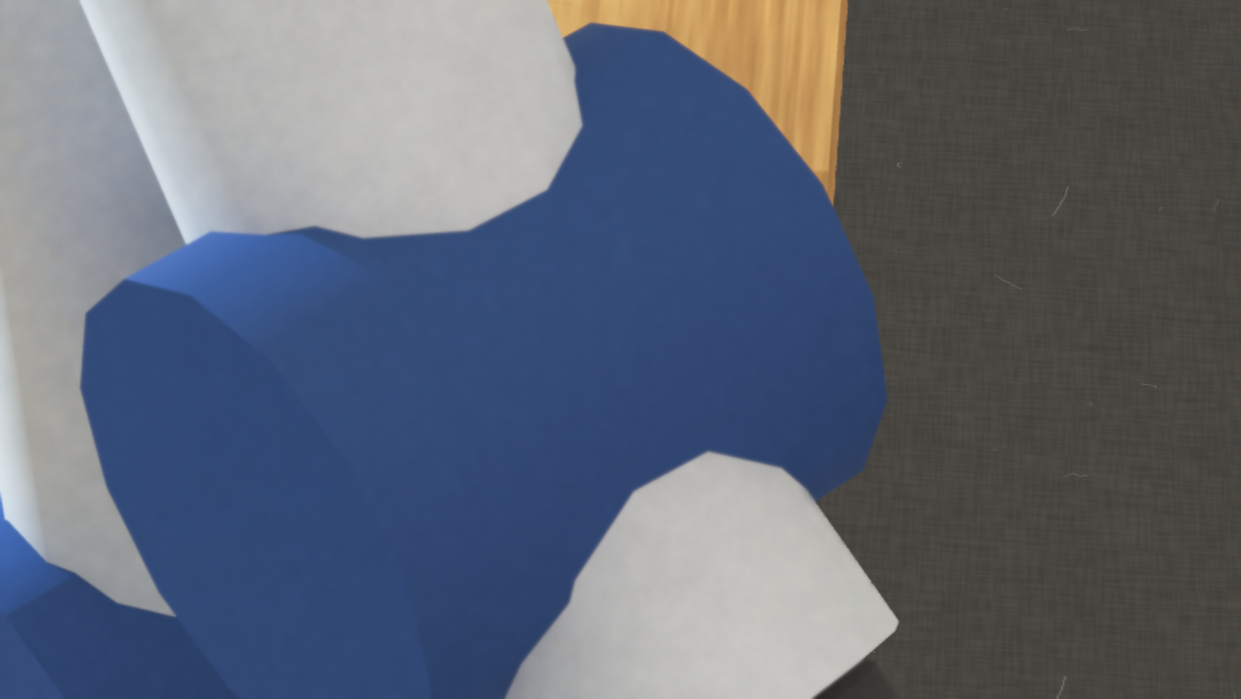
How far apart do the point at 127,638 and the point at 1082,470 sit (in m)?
1.498

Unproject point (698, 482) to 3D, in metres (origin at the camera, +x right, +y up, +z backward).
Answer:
(0.012, -0.021, -0.636)

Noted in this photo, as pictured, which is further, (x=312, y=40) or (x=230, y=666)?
(x=230, y=666)

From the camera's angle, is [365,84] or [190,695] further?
[190,695]

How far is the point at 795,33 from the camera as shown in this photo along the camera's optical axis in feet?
3.940

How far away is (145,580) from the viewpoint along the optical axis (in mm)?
775

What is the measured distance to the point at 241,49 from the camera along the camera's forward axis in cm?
62.3

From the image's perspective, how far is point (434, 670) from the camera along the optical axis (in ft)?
2.014

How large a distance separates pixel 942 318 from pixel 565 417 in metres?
1.713

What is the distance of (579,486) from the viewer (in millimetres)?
621

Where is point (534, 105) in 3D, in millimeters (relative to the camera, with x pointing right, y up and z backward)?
(-14, 39, -637)

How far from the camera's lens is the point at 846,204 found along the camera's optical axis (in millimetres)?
2394

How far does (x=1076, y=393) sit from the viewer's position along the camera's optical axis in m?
2.277

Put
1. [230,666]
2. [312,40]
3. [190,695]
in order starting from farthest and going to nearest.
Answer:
1. [190,695]
2. [230,666]
3. [312,40]

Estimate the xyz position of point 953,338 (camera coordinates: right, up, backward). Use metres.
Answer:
(0.191, 0.006, -2.310)

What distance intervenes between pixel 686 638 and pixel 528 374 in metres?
0.049

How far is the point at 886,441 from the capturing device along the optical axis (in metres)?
2.248

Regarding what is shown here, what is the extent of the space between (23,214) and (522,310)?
136mm

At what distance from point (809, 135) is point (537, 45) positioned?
53.0cm

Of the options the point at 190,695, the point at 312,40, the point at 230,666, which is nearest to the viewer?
the point at 312,40

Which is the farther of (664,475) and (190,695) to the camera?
(190,695)

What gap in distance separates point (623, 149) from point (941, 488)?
1594 mm

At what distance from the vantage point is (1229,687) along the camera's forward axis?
2.115 m
